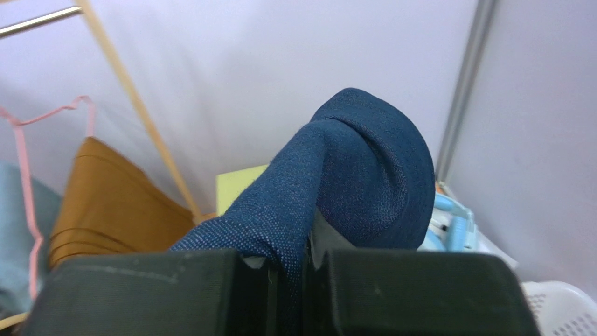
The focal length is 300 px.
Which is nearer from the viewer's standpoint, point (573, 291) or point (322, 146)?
point (322, 146)

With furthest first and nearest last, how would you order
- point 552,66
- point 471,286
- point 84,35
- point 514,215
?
point 514,215 → point 84,35 → point 552,66 → point 471,286

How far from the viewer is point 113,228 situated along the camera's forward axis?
1.455 feet

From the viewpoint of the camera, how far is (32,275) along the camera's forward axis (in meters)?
0.364

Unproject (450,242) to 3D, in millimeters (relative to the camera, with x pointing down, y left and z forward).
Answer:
(149, -305, 584)

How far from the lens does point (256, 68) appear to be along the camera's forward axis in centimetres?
59.7

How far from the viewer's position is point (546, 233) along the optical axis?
0.530 metres

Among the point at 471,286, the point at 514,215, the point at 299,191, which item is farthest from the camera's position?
the point at 514,215

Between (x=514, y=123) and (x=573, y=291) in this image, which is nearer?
(x=573, y=291)

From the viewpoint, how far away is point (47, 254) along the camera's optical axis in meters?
0.395

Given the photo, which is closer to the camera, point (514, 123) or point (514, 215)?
point (514, 123)

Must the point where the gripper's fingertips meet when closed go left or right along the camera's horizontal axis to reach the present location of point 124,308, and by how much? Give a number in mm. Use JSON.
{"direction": "left", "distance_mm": 17}

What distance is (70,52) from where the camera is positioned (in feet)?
1.736

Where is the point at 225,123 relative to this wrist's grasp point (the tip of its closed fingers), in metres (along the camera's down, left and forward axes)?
(-0.114, 0.152, 0.522)

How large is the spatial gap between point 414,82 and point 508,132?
0.210m

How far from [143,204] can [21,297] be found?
8.35 inches

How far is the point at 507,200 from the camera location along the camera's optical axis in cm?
61.6

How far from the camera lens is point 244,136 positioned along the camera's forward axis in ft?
2.291

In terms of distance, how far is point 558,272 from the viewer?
1.707 feet

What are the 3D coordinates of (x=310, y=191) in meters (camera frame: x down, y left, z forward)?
(0.008, -0.005, 0.099)

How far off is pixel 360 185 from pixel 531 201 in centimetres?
58.2

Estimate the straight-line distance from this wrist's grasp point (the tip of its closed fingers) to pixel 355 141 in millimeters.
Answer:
42

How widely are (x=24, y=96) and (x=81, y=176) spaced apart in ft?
0.816

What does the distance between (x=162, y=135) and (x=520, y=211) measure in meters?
0.760

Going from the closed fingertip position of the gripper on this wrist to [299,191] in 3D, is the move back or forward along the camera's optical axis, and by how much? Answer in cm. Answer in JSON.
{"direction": "back", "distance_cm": 5.4}

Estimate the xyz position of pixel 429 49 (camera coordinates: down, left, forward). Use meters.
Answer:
(-0.242, -0.278, 0.616)

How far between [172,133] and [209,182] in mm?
168
